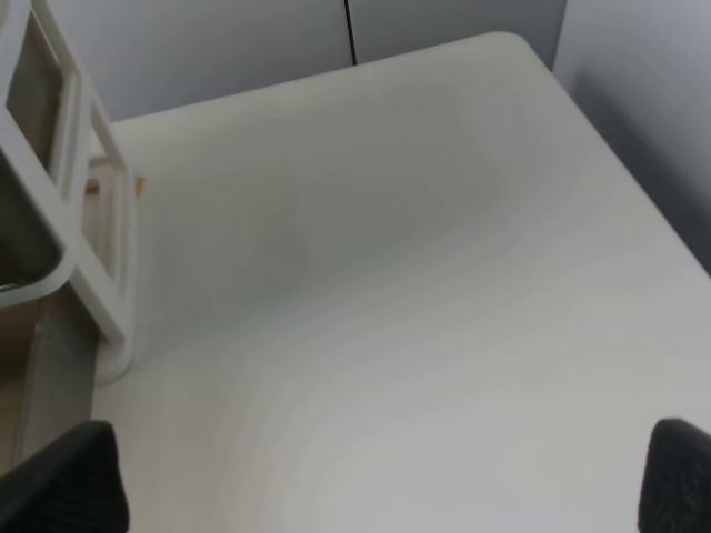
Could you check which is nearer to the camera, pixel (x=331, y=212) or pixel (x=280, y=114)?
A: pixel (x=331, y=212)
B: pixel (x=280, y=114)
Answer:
A
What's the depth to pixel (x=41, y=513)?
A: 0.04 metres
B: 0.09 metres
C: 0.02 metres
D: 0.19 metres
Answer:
B
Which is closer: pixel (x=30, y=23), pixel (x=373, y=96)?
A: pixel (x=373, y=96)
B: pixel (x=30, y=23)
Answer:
B
